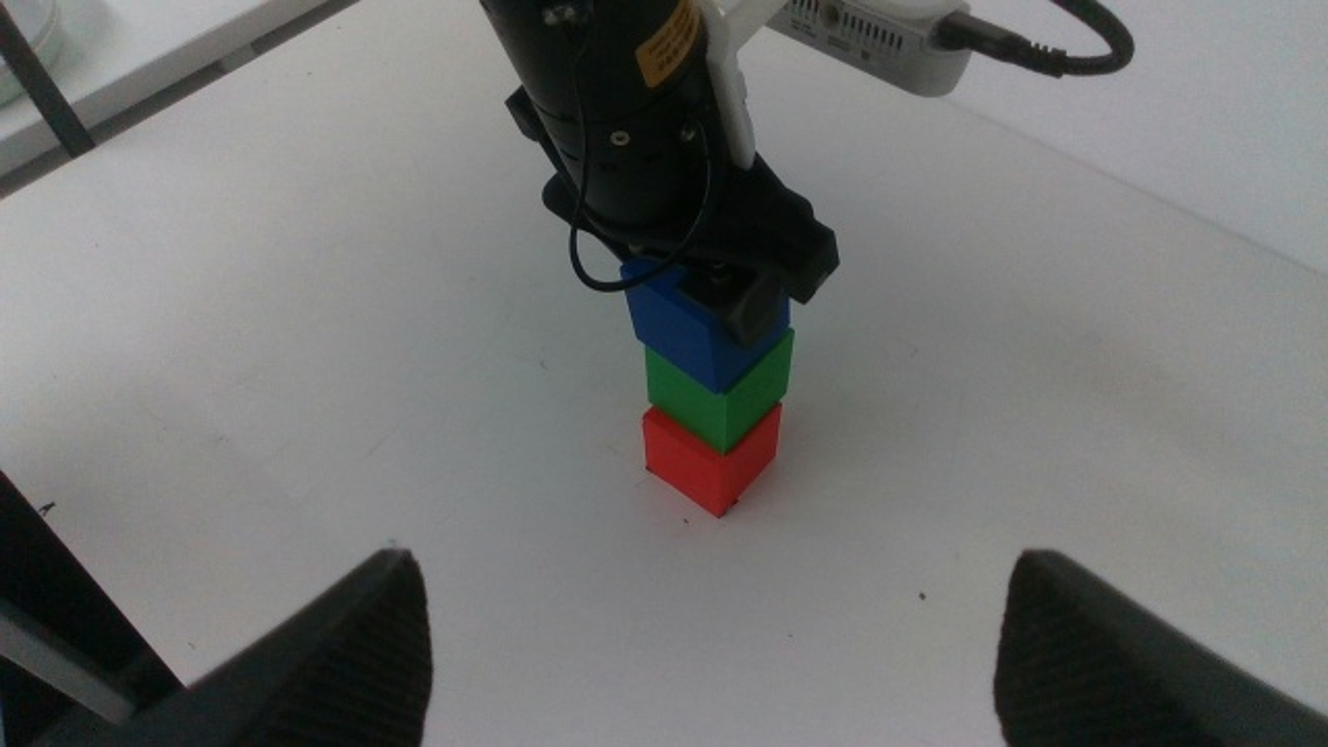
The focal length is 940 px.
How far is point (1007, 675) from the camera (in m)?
0.117
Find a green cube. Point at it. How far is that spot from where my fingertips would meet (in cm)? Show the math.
Where the fingertips would meet: pixel (708, 631), depth ≈ 11.9 cm
Green cube: pixel (716, 416), depth ≈ 41.5 cm
Ahead = object depth − fingertip depth = 41.5 − 11.9 = 29.6 cm
Right of the fingertips ≈ 2.2 cm
Down from the fingertips ≈ -1.5 cm
Distance = √(ahead² + right² + down²) = √(29.6² + 2.2² + (-1.5)²) = 29.7 cm
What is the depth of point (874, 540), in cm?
46.8
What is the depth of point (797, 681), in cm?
42.6
